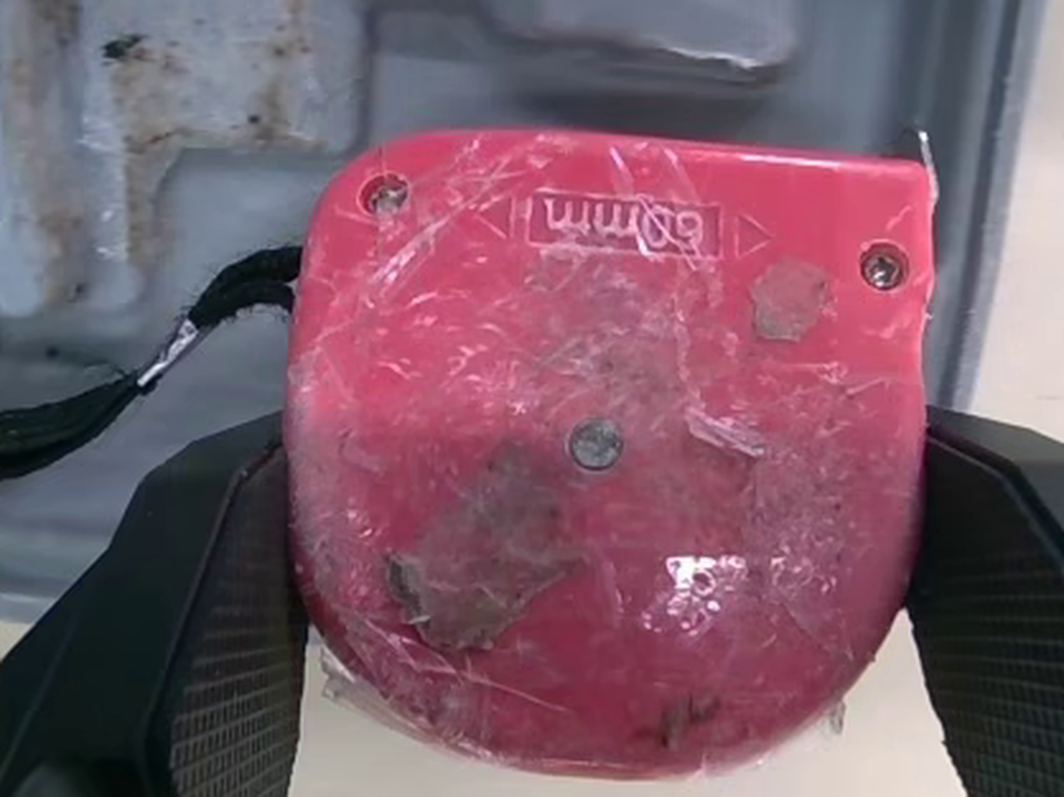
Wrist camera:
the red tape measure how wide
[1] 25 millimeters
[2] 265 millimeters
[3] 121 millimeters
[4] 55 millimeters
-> 4
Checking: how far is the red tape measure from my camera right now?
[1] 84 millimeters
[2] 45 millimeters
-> 1
